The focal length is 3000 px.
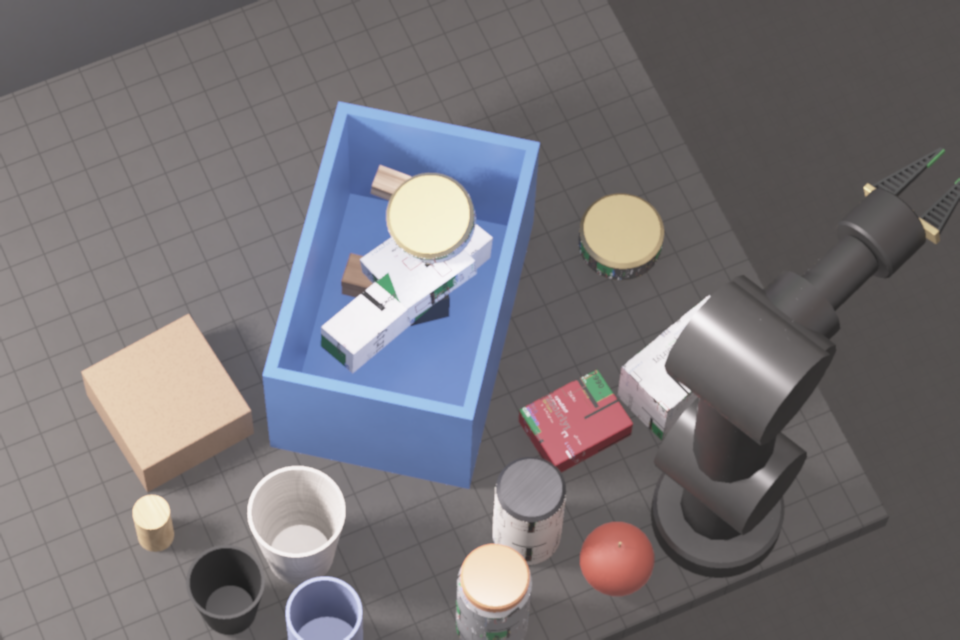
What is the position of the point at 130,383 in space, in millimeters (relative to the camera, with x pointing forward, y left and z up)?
(2907, 339, -62)

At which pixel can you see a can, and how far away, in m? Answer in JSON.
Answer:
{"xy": [529, 508], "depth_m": 2.790}

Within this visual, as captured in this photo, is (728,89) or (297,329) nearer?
(297,329)

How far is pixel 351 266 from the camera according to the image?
2.990 m

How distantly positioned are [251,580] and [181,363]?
229 mm

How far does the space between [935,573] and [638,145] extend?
2.594 feet

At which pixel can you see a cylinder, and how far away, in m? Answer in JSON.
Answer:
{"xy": [153, 523], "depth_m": 2.842}

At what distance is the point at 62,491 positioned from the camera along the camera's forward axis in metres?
2.919

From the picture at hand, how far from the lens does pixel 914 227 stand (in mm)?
2700

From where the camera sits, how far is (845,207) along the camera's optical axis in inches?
149.59

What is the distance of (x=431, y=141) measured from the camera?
2924mm

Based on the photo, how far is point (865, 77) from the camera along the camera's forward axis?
3.881 meters

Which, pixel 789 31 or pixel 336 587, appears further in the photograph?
pixel 789 31

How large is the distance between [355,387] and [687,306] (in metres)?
0.406

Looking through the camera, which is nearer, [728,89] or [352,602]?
[352,602]

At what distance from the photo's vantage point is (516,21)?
315.6 centimetres

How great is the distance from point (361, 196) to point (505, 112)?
17.9 centimetres

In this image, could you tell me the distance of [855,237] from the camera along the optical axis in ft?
8.874

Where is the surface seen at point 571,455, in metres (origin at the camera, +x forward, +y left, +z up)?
(2.914, -0.089, -0.132)
